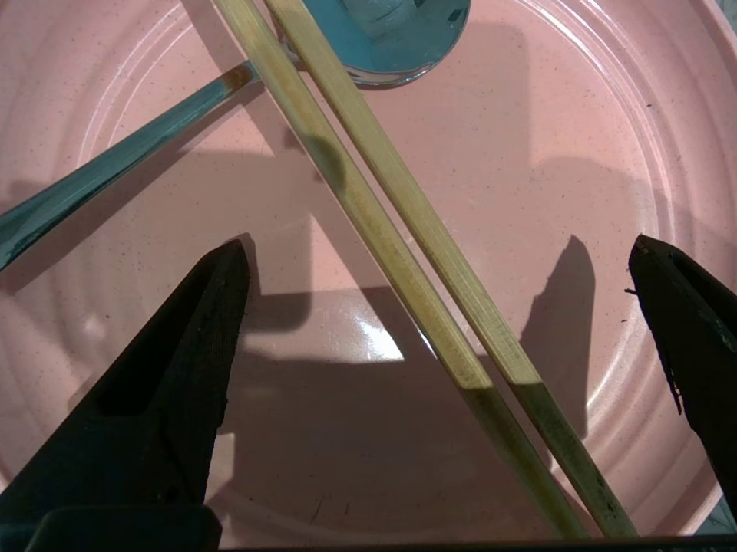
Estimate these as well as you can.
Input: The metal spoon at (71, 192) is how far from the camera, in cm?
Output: 12 centimeters.
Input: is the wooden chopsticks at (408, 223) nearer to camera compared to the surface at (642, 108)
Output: Yes.
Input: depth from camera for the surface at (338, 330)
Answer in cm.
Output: Depth: 14 centimeters.
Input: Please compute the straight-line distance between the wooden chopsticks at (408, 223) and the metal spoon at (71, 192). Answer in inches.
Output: 3 inches or so.
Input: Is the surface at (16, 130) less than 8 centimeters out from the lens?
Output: No.
